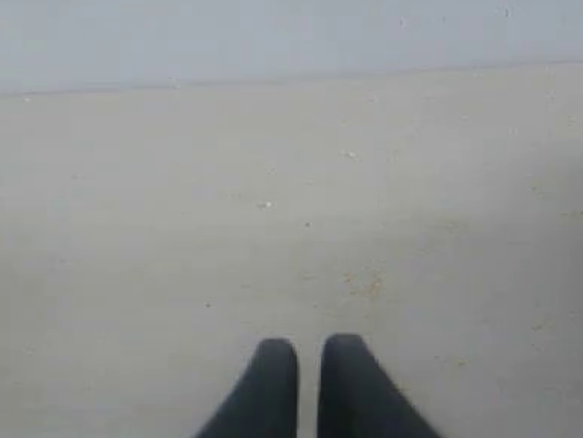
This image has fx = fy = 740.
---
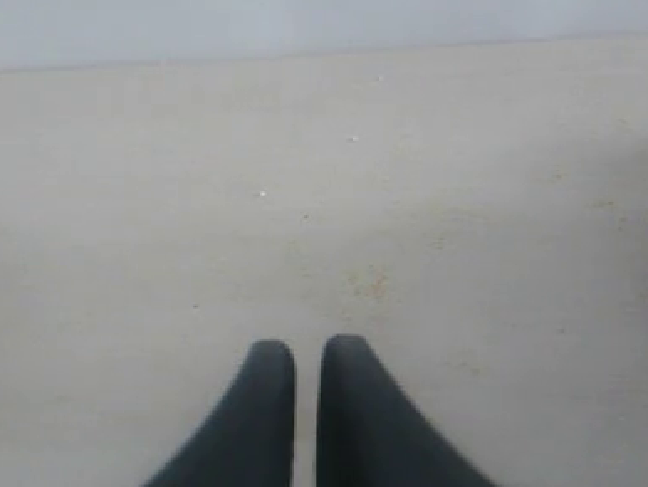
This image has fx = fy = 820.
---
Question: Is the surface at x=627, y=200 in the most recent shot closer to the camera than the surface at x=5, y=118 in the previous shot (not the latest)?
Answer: yes

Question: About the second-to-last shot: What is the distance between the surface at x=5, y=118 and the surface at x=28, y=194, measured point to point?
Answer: 15.4 centimeters

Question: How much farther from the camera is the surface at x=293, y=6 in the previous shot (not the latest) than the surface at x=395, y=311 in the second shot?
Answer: 26.3 centimeters

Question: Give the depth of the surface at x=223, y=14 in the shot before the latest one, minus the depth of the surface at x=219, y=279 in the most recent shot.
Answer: 23.7 centimeters

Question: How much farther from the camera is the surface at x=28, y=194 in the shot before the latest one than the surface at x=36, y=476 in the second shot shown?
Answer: 21.1 centimeters

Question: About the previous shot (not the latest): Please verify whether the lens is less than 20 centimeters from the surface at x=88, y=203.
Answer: no

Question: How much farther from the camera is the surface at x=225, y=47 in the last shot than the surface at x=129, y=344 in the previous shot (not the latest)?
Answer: 29.4 centimeters

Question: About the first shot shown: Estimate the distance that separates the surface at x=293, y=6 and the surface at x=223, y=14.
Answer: 6.3 centimeters

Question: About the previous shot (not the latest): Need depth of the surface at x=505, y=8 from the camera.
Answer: 67.1 centimeters

